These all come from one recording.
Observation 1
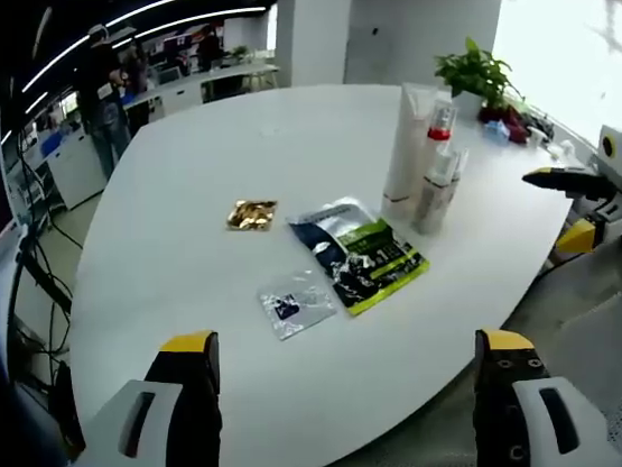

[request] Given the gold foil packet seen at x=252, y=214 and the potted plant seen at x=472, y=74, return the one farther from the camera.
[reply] The potted plant.
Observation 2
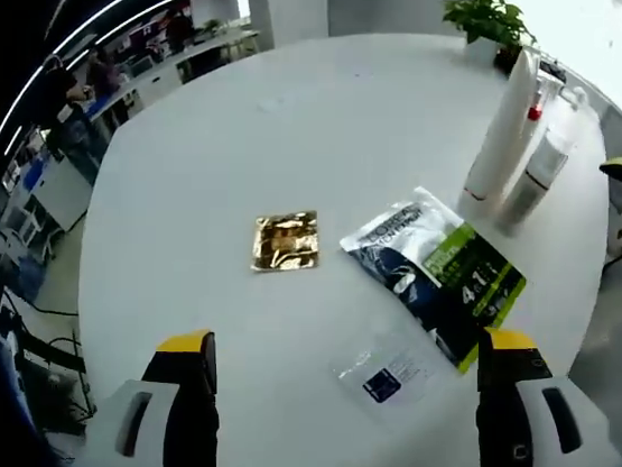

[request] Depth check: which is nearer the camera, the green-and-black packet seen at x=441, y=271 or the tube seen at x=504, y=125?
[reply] The tube.
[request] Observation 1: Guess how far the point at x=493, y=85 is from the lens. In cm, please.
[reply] Approximately 62.2cm.
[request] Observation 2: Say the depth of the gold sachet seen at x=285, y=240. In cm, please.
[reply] Approximately 23.2cm.
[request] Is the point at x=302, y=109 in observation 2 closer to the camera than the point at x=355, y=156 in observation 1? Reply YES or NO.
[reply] YES.
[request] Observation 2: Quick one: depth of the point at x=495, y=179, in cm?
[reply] Approximately 16.3cm.
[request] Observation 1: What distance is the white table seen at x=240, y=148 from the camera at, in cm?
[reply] Approximately 49.5cm.
